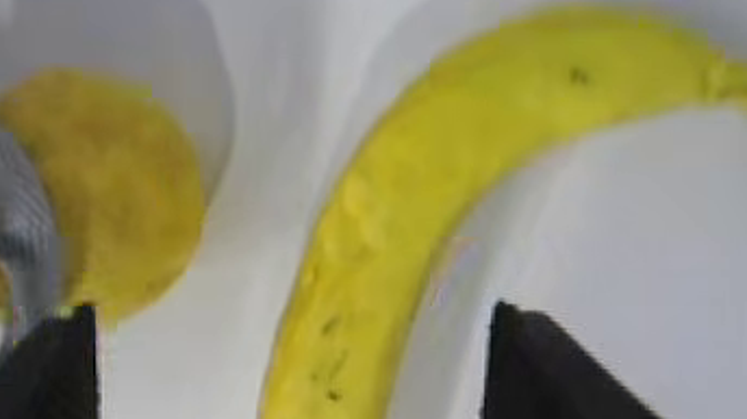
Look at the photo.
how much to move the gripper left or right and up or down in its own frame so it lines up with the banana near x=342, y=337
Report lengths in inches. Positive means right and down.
[1, 3]
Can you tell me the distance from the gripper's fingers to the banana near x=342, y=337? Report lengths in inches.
6
